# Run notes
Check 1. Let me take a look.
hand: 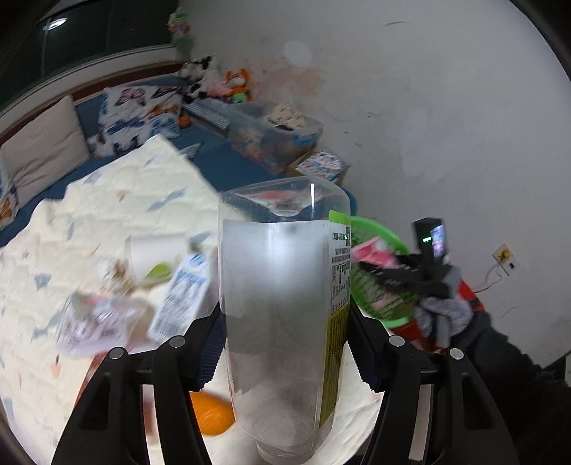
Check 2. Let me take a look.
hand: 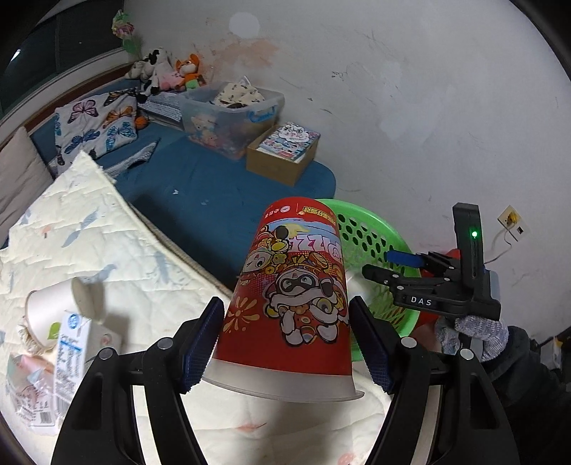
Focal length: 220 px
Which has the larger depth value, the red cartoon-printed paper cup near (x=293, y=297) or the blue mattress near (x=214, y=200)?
The blue mattress.
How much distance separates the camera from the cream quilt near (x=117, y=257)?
22.4 cm.
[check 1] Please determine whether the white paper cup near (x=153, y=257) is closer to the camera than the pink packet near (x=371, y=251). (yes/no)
Yes.
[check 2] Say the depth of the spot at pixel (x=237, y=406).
16.0 cm.
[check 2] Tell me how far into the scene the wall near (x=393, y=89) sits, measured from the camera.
56.3 cm.
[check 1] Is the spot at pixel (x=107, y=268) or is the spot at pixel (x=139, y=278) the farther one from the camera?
The spot at pixel (x=107, y=268).
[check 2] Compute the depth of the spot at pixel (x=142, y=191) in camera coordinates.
70.6 cm.
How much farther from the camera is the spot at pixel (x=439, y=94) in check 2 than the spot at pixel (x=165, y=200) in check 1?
9.9 cm.
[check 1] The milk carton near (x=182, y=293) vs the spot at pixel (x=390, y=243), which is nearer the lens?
The milk carton near (x=182, y=293).
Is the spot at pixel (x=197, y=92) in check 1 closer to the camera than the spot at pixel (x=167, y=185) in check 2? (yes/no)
No.
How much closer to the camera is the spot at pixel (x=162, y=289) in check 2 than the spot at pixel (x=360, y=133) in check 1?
68.7 cm.
